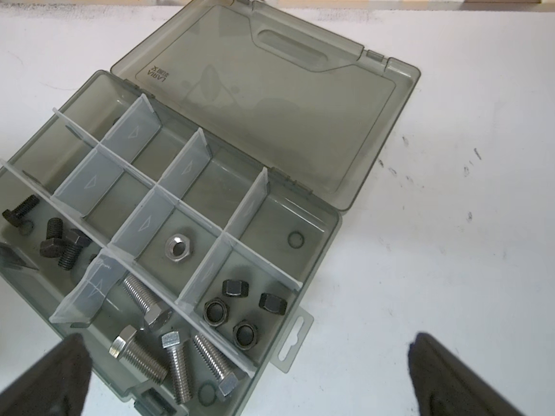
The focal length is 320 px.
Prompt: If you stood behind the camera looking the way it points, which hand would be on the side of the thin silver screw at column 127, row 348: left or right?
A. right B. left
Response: B

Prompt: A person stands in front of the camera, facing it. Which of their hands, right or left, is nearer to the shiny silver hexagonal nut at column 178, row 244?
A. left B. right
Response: B

